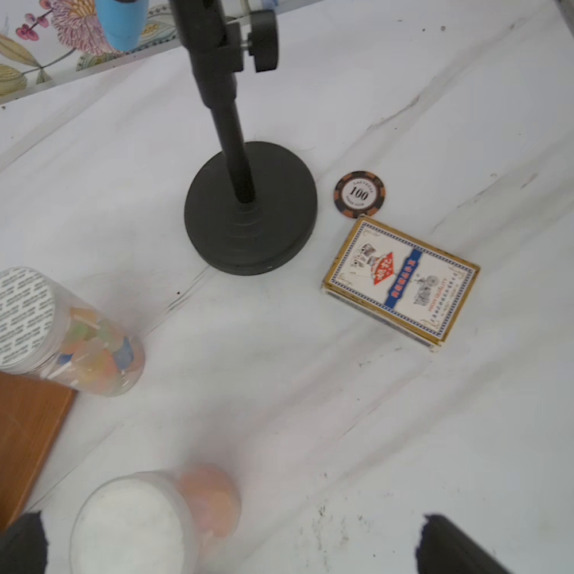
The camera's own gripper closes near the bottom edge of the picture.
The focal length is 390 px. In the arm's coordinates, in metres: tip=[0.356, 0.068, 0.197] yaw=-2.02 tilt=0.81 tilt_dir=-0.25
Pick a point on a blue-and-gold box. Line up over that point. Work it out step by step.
Blue-and-gold box: at (400, 280)
Where the gripper would land: (287, 495)
Gap right in the picture ≈ 0.085 m
Gap up in the picture ≈ 0.132 m
Picture right, in the arm's axes = (cos(yaw), sin(yaw)) = (cos(-2.02), sin(-2.02)) = (-0.434, -0.901)
Picture up, in the arm's axes = (-sin(yaw), cos(yaw)) = (0.901, -0.434)
Move = gap right × picture right + gap up × picture up = 0.085 × (-0.434, -0.901) + 0.132 × (0.901, -0.434) = (0.082, -0.134) m
New position = tip + move = (0.356, 0.068) + (0.082, -0.134) = (0.438, -0.066) m
Length of the move = √(0.082² + (-0.134)²) = 0.157 m
Lined up before the move (within 0.02 m)? 0.157 ≥ 0.02, so no
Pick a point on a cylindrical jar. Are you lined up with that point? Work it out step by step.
Cylindrical jar: at (12, 318)
Where the gripper would land: (287, 495)
Gap right in the picture ≈ -0.132 m
Gap up in the picture ≈ 0.084 m
Picture right, in the arm's axes = (cos(yaw), sin(yaw)) = (cos(-2.02), sin(-2.02)) = (-0.434, -0.901)
Picture up, in the arm's axes = (-sin(yaw), cos(yaw)) = (0.901, -0.434)
Move = gap right × picture right + gap up × picture up = -0.132 × (-0.434, -0.901) + 0.084 × (0.901, -0.434) = (0.133, 0.082) m
New position = tip + move = (0.356, 0.068) + (0.133, 0.082) = (0.489, 0.150) m
Length of the move = √(0.133² + 0.082²) = 0.156 m
Lined up (within 0.02 m)? 0.156 ≥ 0.02, so no
